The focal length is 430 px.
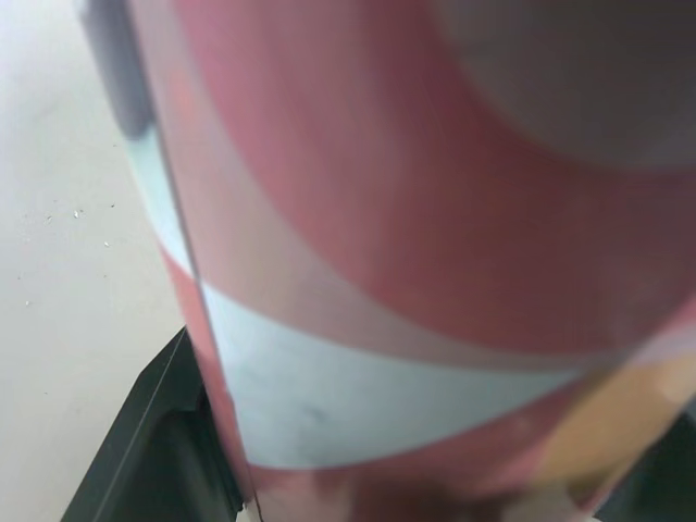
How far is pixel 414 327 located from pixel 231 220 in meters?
0.026

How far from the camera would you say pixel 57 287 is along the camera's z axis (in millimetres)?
126

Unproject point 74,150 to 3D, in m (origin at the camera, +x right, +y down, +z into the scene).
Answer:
(-0.091, -0.035, 0.139)

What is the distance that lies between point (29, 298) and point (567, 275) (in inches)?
5.61

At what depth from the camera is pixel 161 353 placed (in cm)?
7.0

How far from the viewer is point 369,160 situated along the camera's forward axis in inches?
1.80

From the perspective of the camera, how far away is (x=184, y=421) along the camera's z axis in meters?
0.063

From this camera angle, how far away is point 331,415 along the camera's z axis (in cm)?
5.9

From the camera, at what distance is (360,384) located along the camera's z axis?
5.6cm

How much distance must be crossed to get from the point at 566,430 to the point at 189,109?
67mm

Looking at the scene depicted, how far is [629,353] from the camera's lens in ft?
0.202

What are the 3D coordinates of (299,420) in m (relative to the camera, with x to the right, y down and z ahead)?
(-0.007, 0.023, 0.061)

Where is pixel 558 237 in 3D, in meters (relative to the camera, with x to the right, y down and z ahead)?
(0.025, -0.002, 0.052)

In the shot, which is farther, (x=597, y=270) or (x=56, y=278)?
(x=56, y=278)

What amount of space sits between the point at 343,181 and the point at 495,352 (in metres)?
0.029

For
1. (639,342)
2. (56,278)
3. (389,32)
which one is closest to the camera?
(389,32)

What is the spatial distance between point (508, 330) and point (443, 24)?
0.117 ft

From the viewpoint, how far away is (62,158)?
0.455 feet

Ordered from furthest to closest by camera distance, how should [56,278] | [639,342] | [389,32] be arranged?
[56,278]
[639,342]
[389,32]

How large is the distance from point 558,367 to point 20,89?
182 mm

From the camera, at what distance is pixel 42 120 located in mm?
142

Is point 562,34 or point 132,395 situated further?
point 132,395
